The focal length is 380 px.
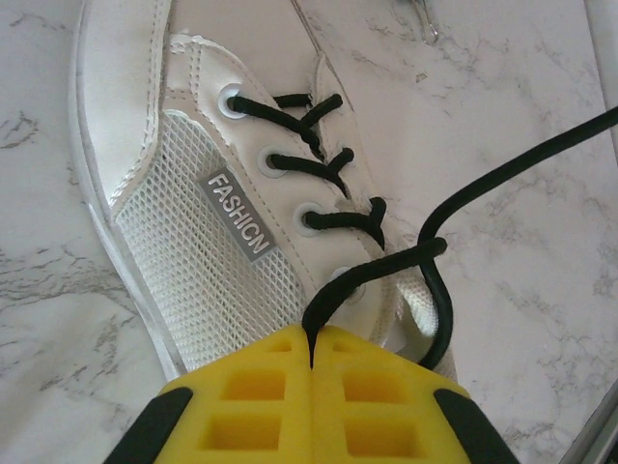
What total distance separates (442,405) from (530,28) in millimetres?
447

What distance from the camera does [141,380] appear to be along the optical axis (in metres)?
0.129

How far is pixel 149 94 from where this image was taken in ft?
0.324

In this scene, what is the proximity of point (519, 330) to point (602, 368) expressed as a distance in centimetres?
17.8

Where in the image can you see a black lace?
[377, 264]

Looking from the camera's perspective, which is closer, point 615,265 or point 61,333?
point 61,333

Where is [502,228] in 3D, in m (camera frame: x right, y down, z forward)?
(0.152, -0.001, 0.294)

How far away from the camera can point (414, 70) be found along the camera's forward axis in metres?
0.249

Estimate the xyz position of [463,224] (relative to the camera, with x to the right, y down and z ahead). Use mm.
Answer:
(107, -4, 261)

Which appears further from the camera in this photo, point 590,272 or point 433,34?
point 590,272

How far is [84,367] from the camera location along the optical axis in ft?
0.393

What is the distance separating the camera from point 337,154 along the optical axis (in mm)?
113

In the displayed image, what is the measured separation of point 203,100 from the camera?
0.336 feet

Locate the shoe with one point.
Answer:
(194, 193)

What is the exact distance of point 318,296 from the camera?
0.085 m

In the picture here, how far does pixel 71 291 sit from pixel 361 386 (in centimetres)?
9.9

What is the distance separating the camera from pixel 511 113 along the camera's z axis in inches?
12.95

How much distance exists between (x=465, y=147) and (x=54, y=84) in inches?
9.87

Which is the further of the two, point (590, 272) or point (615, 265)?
point (615, 265)
